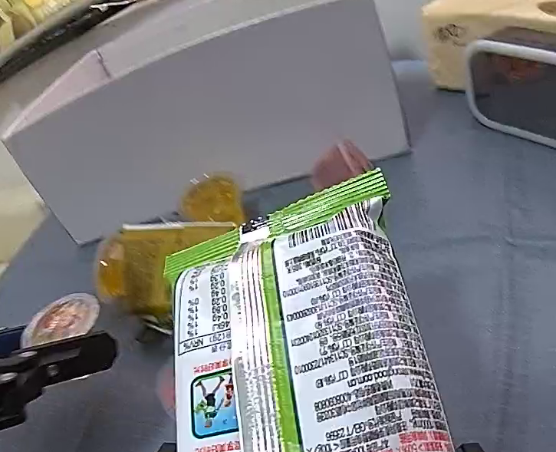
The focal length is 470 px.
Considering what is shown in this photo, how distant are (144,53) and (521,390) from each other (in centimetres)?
47.4

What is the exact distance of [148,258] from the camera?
0.848 ft

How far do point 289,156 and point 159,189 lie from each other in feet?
0.33

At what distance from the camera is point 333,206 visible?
0.14 metres

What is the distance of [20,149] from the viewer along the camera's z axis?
0.33m

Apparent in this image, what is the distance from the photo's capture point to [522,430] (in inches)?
6.09

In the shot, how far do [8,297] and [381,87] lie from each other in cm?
35.6

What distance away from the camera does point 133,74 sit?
0.29 m

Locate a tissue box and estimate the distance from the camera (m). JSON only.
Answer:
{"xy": [500, 23], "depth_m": 0.303}

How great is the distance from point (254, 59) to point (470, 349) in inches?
8.28

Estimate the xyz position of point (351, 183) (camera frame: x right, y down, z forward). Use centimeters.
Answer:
(2.3, -1.4, 15.0)

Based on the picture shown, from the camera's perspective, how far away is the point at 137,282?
0.26 m

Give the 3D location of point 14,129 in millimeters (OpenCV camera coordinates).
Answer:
(-211, -88, 334)

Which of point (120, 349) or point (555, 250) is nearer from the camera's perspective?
point (555, 250)

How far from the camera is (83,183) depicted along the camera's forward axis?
34.7cm

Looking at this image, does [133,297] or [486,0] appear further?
[486,0]

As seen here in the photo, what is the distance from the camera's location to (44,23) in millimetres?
617
